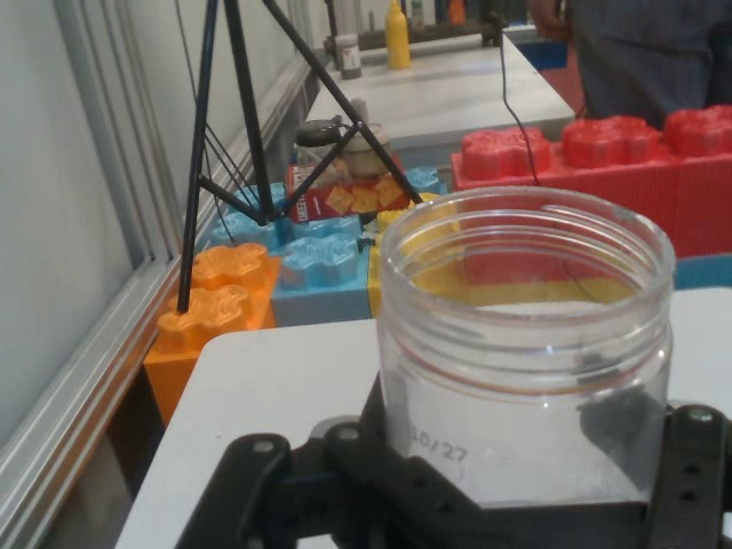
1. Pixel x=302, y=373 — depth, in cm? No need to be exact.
68 cm
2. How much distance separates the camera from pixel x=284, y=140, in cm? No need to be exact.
190 cm
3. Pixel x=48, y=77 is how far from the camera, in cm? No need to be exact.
87 cm
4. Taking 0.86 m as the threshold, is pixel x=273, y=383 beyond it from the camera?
no
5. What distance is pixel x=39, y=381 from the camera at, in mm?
787 mm
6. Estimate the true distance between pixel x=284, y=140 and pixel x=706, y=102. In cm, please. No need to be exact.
111 cm
